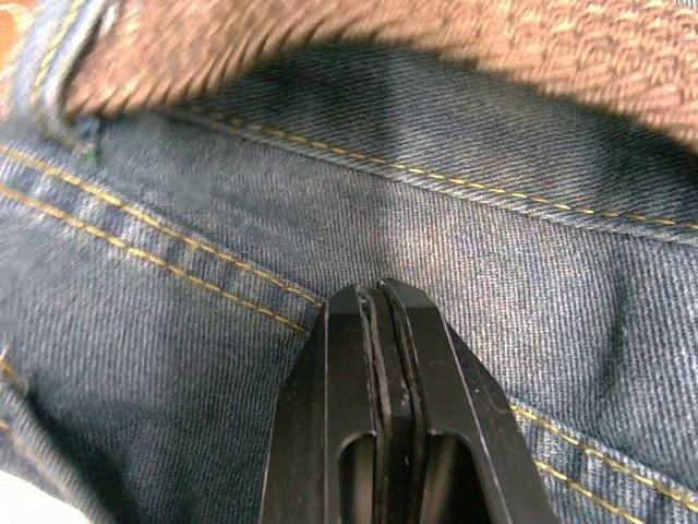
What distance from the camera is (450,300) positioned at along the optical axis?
9.6 centimetres

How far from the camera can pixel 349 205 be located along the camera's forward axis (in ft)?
0.324

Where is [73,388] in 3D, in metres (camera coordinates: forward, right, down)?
(0.086, -0.057, 0.027)

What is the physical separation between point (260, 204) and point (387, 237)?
0.030 metres

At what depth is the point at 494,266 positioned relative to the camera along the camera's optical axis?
94 mm

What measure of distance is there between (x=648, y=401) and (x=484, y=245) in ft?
0.146

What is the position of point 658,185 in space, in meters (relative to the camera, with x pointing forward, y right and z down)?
(0.089, 0.065, -0.015)

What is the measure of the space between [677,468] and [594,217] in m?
0.051

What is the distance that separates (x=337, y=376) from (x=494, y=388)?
0.024m

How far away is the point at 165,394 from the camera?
87 mm

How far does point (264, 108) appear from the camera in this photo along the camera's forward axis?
96 millimetres

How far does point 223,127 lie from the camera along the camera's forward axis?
0.098 m

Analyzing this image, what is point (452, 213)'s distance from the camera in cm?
9.6

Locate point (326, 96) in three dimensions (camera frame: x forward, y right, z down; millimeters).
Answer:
(95, -5, -36)

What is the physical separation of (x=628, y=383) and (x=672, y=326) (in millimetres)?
14

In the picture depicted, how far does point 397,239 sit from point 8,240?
85 millimetres

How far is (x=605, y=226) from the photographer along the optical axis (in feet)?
0.299

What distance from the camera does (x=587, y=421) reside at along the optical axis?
88mm
